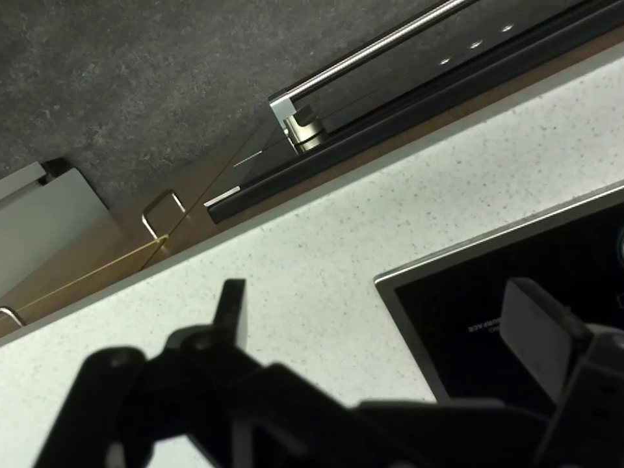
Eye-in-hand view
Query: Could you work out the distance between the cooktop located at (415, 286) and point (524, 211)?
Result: 8.2 centimeters
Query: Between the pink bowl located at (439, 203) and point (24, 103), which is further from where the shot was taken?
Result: Not in view
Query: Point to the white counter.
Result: (311, 272)
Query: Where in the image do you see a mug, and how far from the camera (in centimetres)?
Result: Not found
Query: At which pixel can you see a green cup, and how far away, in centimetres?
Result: Not in the image
